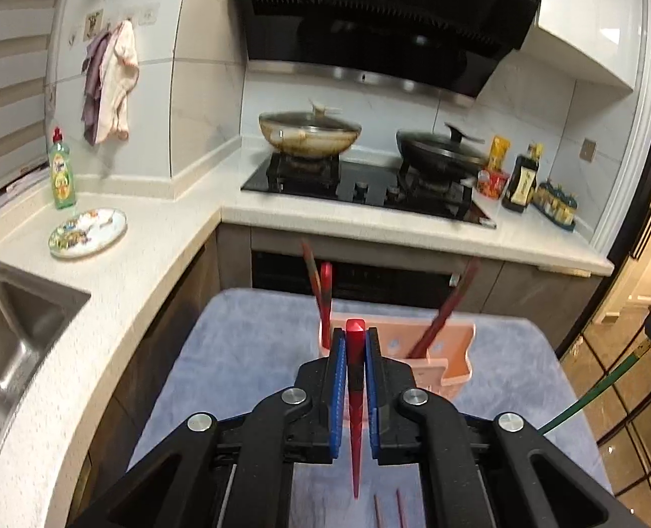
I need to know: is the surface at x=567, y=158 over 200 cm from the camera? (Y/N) N
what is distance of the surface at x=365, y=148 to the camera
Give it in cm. approximately 119.6 cm
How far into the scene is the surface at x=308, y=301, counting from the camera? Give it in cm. approximately 57.8 cm
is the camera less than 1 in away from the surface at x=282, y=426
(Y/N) N
